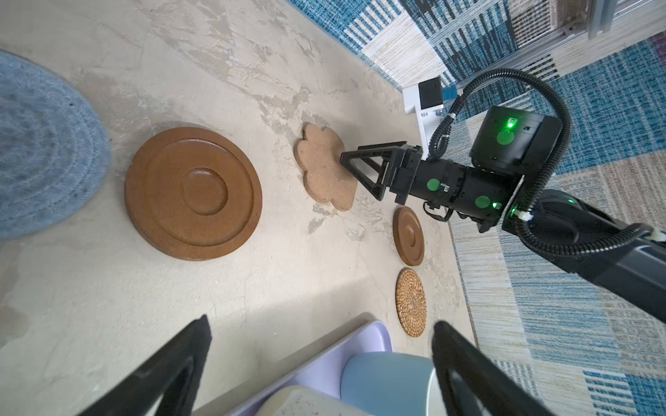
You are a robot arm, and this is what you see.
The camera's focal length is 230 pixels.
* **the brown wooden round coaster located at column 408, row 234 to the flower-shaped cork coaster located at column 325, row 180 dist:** 24 centimeters.
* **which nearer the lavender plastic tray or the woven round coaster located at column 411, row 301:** The lavender plastic tray.
